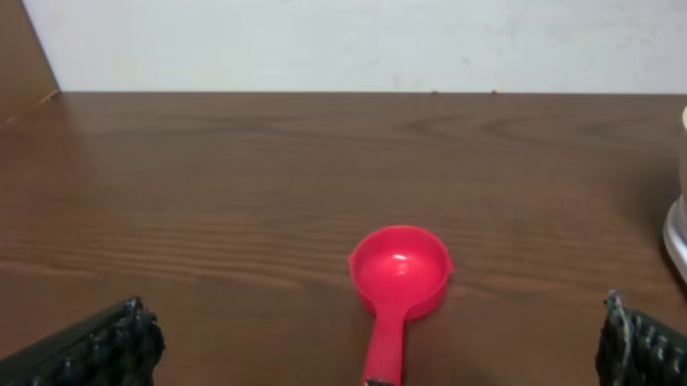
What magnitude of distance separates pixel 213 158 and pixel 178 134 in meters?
0.084

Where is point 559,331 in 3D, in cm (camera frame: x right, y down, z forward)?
(13.4, 8.6, 28.1)

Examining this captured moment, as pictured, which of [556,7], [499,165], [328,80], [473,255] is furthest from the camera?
[328,80]

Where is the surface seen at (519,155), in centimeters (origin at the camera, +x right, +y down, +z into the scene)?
(17.7, -3.7, 45.1)

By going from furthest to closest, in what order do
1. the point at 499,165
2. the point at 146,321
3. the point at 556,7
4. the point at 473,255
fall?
1. the point at 556,7
2. the point at 499,165
3. the point at 473,255
4. the point at 146,321

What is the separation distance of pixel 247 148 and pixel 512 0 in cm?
35.0

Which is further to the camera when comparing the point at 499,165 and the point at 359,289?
the point at 499,165

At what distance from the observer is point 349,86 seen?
2.018 feet

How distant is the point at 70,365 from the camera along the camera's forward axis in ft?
0.246

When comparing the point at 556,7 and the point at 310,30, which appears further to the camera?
the point at 310,30

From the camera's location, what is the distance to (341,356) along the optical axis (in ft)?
0.928

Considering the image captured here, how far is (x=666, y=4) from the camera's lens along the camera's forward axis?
19.17 inches

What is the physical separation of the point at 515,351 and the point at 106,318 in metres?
0.246

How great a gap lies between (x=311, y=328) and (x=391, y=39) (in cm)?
39.4

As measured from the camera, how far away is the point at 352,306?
0.314m

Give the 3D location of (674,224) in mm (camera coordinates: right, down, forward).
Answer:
(239, 23, 314)

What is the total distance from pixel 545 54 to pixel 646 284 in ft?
1.110

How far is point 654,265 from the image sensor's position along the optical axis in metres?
0.314

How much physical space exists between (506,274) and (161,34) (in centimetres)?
53.7

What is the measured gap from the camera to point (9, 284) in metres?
0.366

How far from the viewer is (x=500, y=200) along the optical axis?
394mm

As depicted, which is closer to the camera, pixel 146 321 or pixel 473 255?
pixel 146 321

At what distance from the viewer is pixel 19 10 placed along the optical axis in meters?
0.633
